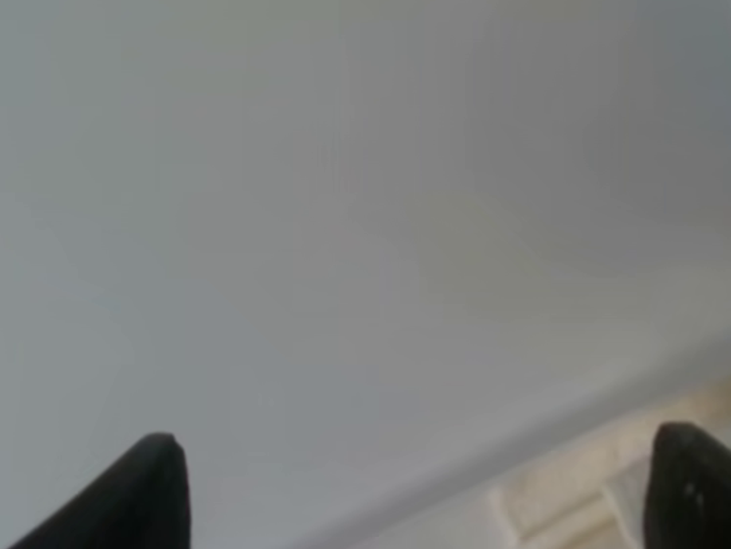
does the surface at column 656, row 61 exceed 540 millimetres in distance from the camera
[A] Yes
[B] No
B
What's the range from the camera to the surface at column 124, row 269?
[A] 361 millimetres
[B] 227 millimetres
B
Kindly provide the distance between the surface at column 571, row 280 and the surface at column 11, row 257.
[A] 160 millimetres
[B] 75 millimetres
A
What distance separates the surface at column 11, row 257 from the camera?
[A] 222 millimetres
[B] 438 millimetres
[C] 112 millimetres
A
